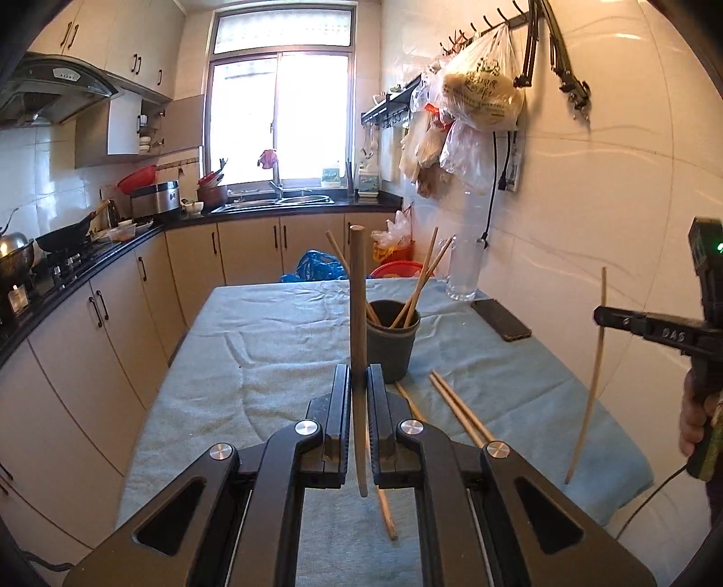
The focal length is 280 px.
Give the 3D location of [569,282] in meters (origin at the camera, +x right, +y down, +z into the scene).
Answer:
(0.505, -0.045, 0.528)

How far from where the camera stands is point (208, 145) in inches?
64.80

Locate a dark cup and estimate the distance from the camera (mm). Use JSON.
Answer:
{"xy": [390, 340], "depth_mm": 360}

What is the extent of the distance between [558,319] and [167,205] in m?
1.888

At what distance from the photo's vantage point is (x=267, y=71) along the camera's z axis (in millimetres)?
1518

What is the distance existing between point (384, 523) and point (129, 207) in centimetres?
200.2

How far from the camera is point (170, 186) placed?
129.3cm

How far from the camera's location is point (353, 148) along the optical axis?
1845 mm

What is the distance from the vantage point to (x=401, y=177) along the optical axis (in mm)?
1511

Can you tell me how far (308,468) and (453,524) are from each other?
4.0cm

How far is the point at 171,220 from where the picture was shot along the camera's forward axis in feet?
4.410

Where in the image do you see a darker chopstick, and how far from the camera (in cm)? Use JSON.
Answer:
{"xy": [356, 297], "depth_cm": 10.5}

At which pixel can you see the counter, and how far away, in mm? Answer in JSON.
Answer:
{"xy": [270, 361], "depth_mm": 430}

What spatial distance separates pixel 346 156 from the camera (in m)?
1.933

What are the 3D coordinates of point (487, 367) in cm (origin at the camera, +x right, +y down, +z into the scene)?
(22.0, 11.4, 43.3)

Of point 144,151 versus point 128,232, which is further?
point 144,151

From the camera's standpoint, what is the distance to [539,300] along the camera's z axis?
0.635 metres

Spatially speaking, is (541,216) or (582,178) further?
(541,216)

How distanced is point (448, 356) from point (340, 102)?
2103 millimetres

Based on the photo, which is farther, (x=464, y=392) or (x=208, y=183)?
(x=208, y=183)
